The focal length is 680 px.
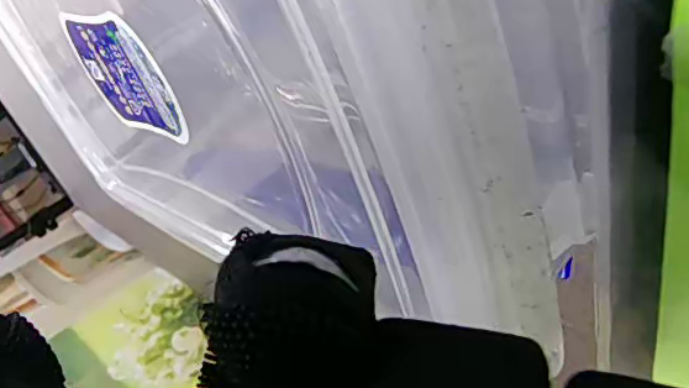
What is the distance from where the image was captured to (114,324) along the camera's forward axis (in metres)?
0.679

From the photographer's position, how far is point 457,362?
0.097 metres

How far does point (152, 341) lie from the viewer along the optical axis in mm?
627

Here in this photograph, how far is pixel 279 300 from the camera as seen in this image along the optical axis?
9.7 cm

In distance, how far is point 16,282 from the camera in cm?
84.1

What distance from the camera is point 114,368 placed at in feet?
1.999

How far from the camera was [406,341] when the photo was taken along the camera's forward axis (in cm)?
10.0
